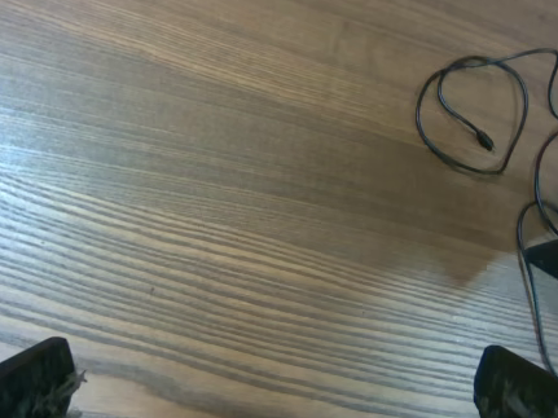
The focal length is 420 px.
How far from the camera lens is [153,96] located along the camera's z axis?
1.116 feet

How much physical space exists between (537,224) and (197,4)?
387mm

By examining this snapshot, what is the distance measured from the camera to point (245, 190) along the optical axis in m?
0.35

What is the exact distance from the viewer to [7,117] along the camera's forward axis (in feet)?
1.01

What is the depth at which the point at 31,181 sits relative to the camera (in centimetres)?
30.7

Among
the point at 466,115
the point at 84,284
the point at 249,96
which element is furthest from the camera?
the point at 466,115

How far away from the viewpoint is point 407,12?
420 millimetres

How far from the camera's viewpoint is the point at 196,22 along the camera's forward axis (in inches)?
14.18

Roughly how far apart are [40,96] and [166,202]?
12.3 centimetres

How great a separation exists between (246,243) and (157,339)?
0.10 meters

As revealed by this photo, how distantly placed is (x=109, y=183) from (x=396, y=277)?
0.825ft

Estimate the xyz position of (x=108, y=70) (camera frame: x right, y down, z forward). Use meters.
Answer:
(-0.136, -0.110, 0.334)

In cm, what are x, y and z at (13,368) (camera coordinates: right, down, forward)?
(-4.8, 2.9, 7.5)

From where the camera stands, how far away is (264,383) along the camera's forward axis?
0.33 meters

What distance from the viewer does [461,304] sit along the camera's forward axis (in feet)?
1.25

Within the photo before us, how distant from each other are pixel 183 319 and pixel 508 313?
0.30m

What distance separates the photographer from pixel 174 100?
0.34 metres

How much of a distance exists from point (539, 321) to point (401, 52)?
293mm

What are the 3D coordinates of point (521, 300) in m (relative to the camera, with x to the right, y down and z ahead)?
(0.232, 0.088, 0.398)

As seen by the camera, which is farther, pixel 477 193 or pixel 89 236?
pixel 477 193

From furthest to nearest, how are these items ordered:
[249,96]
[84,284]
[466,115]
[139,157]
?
[466,115] > [249,96] > [139,157] > [84,284]

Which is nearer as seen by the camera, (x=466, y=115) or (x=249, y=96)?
(x=249, y=96)

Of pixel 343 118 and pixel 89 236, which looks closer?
pixel 89 236
